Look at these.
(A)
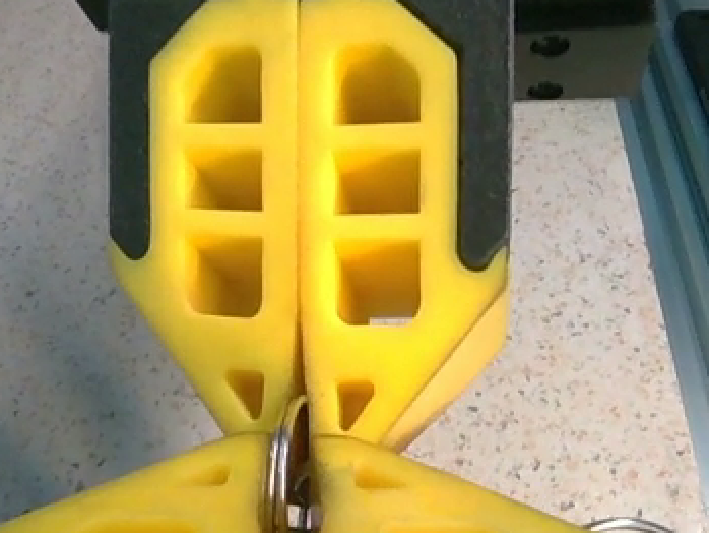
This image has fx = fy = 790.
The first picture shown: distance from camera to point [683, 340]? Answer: 345 mm
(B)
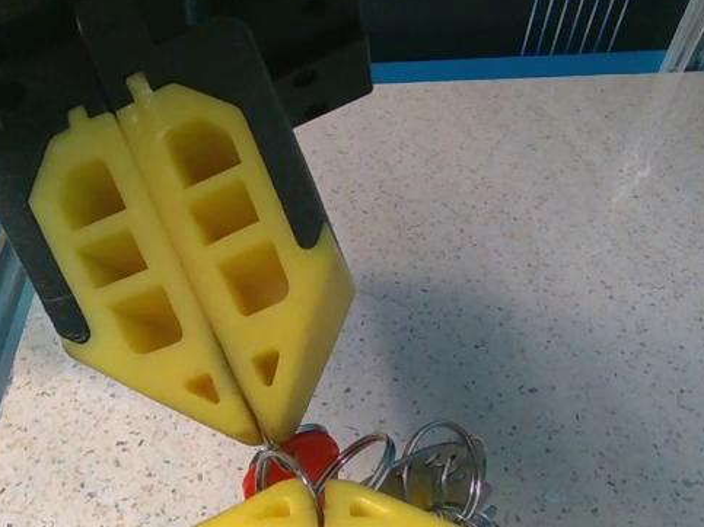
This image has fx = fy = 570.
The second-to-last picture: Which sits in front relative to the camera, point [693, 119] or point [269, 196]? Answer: point [269, 196]
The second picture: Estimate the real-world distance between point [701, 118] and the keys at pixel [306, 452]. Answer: 624 mm
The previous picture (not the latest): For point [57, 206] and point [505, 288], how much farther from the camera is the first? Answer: 321 mm
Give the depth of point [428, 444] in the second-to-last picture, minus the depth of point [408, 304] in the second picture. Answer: -61 mm
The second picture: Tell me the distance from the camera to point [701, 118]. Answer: 589 mm
